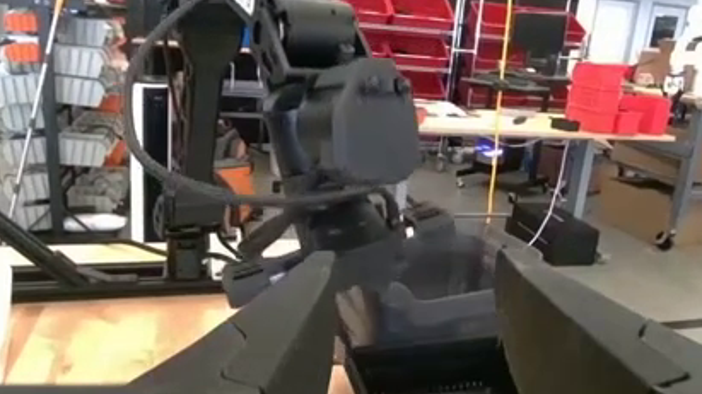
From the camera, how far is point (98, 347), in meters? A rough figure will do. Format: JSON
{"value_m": 0.61}

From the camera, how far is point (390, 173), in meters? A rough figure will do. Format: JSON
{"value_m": 0.33}

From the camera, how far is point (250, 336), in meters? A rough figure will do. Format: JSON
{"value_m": 0.07}

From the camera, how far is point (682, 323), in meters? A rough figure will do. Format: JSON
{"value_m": 2.37}

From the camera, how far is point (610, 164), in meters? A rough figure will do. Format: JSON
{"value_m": 3.57}

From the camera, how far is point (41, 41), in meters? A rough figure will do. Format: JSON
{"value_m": 2.14}

